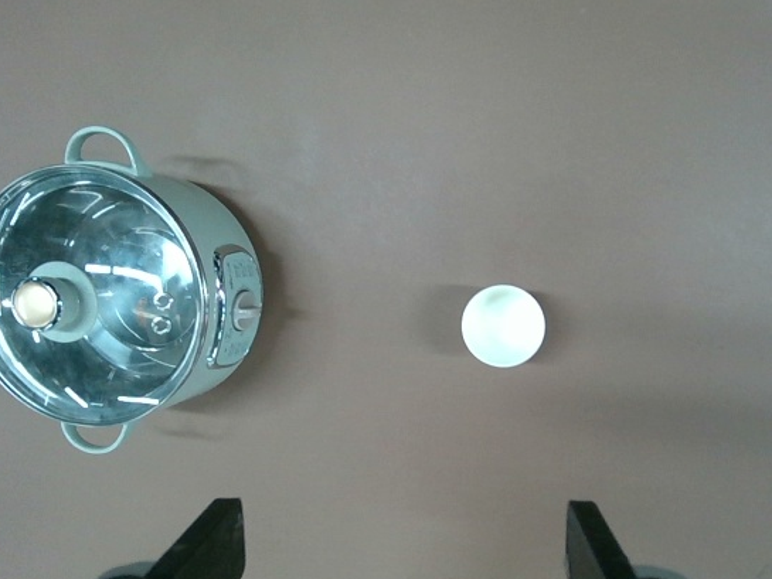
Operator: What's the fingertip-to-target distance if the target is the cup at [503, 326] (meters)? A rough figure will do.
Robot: About 0.36 meters straight-line.
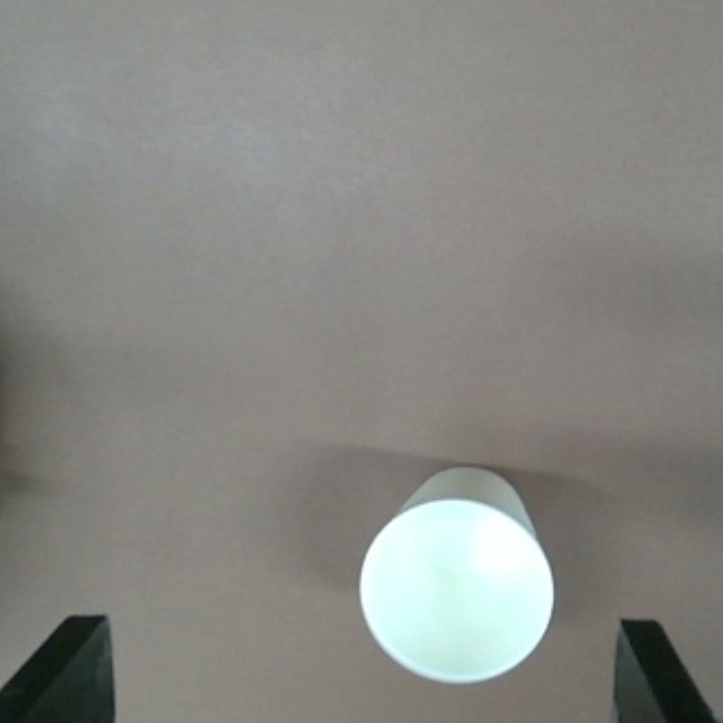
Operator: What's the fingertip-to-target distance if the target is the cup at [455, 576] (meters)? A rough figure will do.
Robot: About 0.18 meters straight-line.
